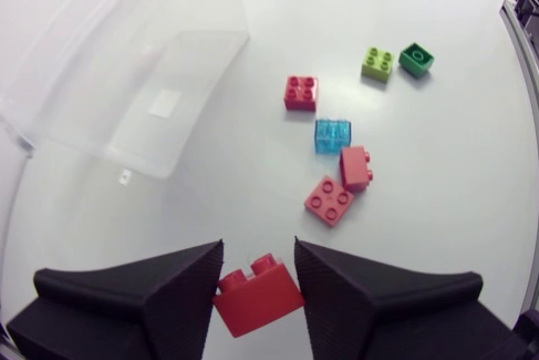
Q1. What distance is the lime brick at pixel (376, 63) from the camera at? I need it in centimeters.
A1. 22.5 centimeters

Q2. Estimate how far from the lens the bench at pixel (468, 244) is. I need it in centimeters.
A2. 17.0 centimeters

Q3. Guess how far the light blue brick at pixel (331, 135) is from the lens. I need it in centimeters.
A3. 20.3 centimeters

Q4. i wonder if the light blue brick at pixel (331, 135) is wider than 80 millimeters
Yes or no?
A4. no

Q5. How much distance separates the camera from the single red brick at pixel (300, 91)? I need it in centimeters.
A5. 23.5 centimeters

